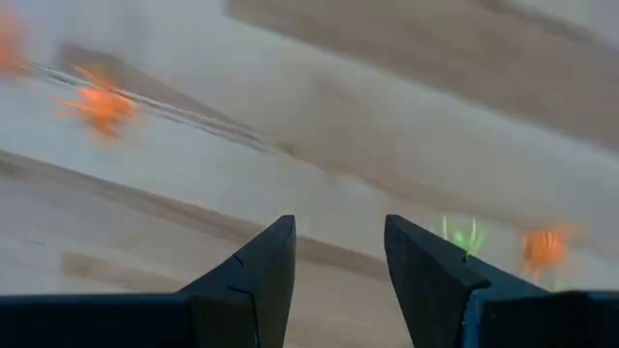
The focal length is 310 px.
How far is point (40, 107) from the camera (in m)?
0.14
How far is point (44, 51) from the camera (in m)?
0.14
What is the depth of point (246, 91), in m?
0.15
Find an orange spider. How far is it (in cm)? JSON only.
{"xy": [106, 109], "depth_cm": 14.6}
